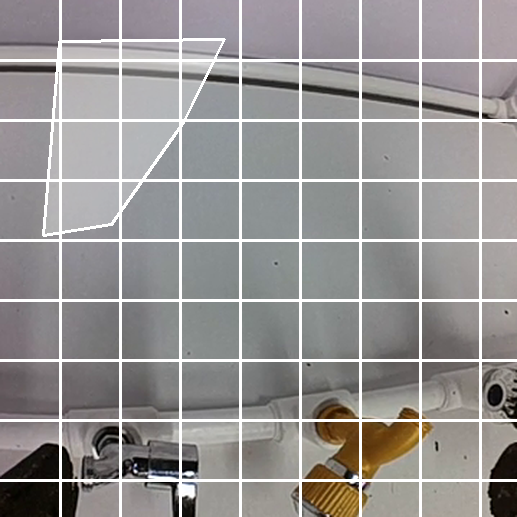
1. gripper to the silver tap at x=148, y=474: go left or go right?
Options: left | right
left
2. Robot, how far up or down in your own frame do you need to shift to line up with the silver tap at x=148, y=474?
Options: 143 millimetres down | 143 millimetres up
143 millimetres down
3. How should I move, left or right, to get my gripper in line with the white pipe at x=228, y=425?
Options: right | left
left
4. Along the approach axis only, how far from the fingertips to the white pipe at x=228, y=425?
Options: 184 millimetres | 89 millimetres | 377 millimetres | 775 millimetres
184 millimetres
